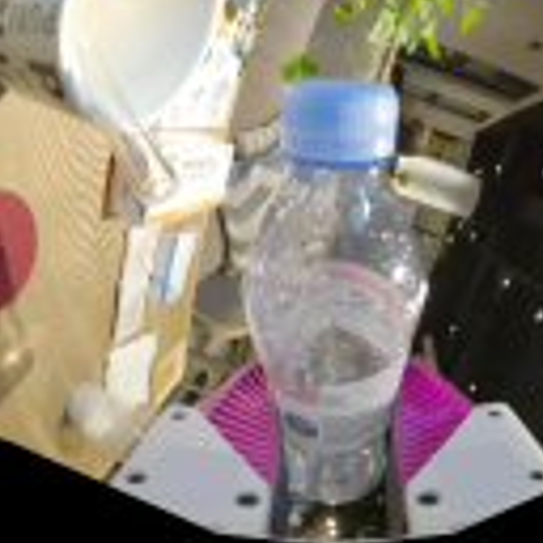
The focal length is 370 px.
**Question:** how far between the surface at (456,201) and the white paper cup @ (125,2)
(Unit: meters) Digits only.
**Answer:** 5.30

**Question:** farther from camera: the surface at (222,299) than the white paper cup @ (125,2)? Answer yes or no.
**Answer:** Yes.

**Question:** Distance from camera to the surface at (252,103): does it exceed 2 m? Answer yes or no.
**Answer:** No.

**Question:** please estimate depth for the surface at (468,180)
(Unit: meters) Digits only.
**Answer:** 4.52

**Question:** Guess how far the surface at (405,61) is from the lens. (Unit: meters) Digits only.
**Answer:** 3.66

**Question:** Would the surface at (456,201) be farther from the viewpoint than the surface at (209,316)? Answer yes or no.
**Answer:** Yes.

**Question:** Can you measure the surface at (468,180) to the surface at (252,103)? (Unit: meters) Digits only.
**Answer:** 4.52

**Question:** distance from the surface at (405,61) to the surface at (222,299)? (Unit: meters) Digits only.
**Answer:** 3.91

